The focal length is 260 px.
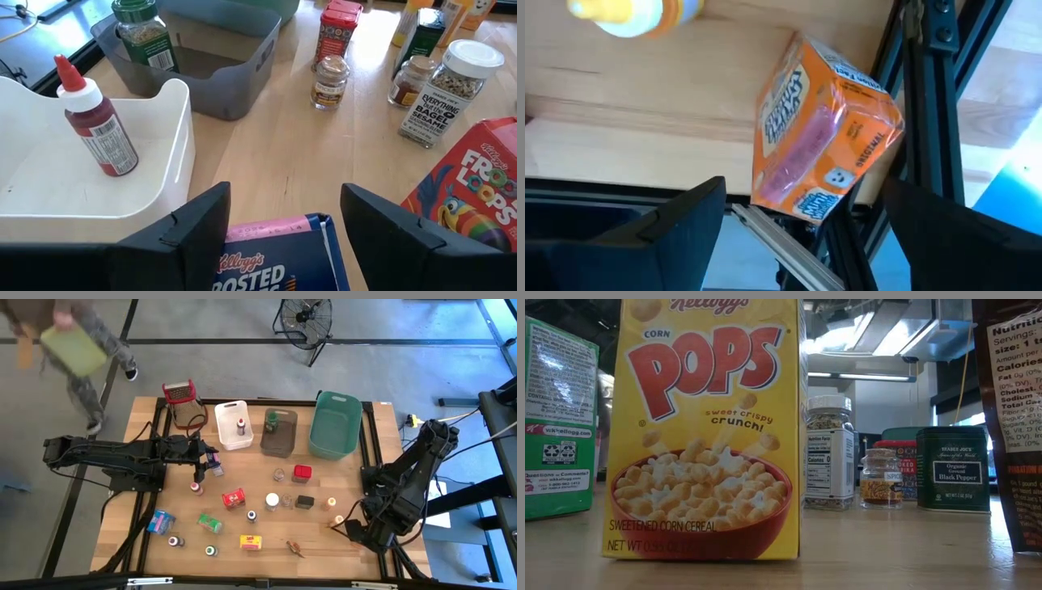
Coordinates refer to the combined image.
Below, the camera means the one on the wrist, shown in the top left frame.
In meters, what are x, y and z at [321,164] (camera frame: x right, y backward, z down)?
(0.066, -0.284, 0.019)

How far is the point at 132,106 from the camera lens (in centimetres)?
26.0

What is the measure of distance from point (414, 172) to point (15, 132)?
41.7cm

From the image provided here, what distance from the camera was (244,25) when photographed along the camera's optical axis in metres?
0.39

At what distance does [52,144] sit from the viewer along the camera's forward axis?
0.942 ft

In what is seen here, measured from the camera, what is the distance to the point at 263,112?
0.34 m

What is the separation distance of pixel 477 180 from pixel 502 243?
3.7 centimetres

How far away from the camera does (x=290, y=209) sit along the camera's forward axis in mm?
251

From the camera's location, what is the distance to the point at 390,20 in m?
0.51

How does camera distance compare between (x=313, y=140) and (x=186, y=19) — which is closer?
(x=313, y=140)

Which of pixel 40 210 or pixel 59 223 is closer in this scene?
pixel 59 223

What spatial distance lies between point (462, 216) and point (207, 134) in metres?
0.25

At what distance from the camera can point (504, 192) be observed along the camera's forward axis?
0.15m

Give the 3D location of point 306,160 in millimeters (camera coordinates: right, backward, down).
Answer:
(51, -287, 14)

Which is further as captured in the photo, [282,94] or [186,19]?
[186,19]

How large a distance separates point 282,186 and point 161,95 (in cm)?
15.0

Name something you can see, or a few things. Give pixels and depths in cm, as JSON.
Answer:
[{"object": "blue cereal box", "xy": [274, 259], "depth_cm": 9.7}]

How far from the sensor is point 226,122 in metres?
0.32
